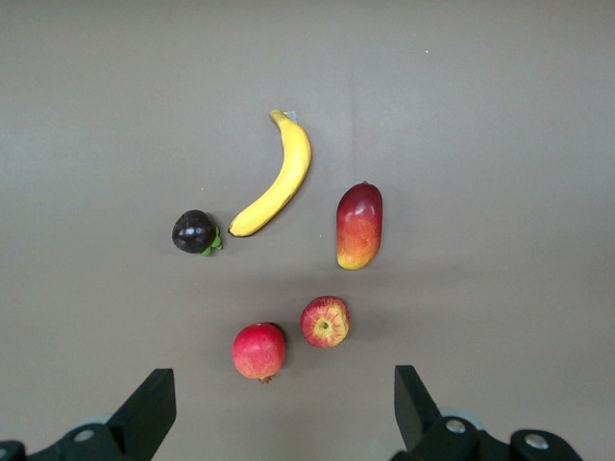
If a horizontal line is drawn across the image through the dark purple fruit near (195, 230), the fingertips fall below it.
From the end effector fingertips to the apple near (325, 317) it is 34.9 cm.
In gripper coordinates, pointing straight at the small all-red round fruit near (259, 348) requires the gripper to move down.
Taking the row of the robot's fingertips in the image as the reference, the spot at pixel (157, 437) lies below it.
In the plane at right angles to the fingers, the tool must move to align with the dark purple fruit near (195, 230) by 14.9 cm to the left and 3.8 cm up.
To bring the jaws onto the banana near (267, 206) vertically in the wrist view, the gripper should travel 7.1 cm up.
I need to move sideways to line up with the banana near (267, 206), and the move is 5.0 cm to the left.
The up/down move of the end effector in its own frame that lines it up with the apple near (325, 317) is 8.0 cm down.
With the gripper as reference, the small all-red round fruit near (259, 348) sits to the left.
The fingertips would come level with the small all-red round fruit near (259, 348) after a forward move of 34.3 cm.
